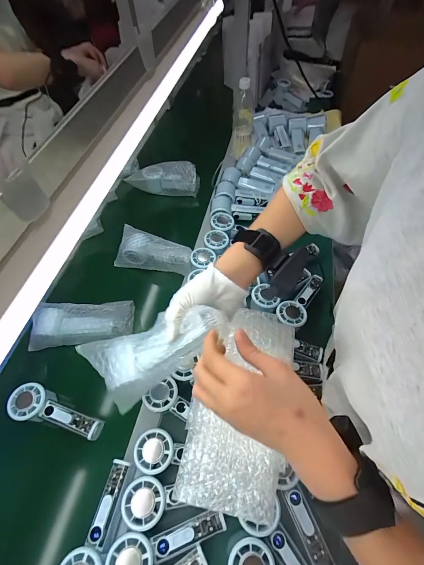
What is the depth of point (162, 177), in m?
0.781
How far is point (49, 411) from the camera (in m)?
0.438
